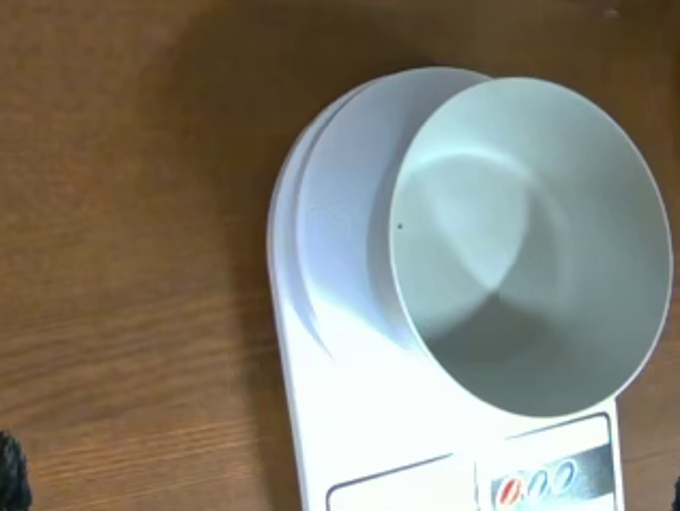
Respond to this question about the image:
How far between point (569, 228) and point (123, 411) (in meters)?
0.193

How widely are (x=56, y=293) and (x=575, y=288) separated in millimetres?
205

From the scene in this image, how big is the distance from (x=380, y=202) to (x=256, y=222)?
6.8cm

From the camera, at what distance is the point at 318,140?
0.881ft

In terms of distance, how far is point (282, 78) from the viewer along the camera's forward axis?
0.306 m

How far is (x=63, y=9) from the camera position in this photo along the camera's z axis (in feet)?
0.907

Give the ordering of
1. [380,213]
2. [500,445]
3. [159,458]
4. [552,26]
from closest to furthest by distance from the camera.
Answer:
[380,213] → [159,458] → [500,445] → [552,26]

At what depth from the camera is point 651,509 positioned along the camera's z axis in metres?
0.350

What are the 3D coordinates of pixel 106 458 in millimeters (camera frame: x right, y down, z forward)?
(-87, 75, 263)

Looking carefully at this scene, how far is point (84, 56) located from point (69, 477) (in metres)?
0.161

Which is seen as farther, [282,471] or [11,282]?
[282,471]

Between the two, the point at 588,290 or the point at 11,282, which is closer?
the point at 11,282

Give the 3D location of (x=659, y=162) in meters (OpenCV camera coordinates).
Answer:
(0.179, -0.052, 0.381)

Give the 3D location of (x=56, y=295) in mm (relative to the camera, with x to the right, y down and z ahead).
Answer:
(-105, 15, 263)

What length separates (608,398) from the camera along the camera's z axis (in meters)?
0.242

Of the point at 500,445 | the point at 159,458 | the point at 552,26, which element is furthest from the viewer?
the point at 552,26

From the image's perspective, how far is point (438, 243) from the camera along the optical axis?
0.278 meters

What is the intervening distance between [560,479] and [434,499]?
0.212 ft

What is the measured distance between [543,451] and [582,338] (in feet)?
0.209

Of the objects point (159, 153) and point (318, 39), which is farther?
point (318, 39)

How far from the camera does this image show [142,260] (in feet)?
0.905

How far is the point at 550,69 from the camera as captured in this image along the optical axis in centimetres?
36.0

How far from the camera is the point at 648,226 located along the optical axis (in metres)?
0.266
